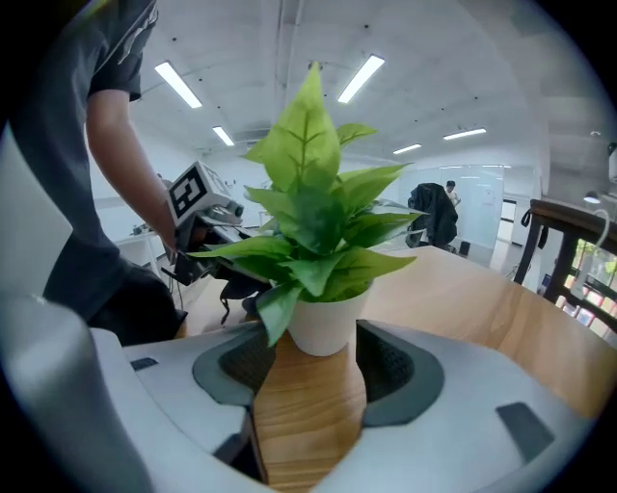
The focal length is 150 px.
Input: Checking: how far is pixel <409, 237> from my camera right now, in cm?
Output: Pixel <409, 237> sits about 171.1 centimeters away.
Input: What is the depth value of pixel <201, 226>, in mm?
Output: Estimated at 153 millimeters.
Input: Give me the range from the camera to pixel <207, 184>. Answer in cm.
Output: It's about 14.7 centimeters away.
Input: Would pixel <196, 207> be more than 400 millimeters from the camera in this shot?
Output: No.
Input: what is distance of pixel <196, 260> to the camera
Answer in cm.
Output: Approximately 17.1 centimeters.
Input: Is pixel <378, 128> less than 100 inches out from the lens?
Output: No.
